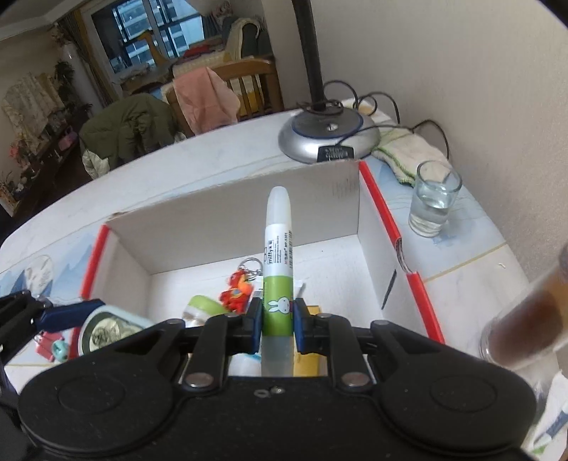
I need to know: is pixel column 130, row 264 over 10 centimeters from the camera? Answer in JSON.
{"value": true}
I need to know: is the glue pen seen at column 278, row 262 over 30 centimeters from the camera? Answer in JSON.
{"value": false}
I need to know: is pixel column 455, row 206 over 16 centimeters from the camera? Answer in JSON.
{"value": true}
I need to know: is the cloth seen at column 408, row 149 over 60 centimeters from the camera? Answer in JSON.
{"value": false}
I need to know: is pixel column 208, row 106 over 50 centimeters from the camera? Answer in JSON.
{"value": true}
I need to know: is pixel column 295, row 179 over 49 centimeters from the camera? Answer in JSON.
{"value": false}
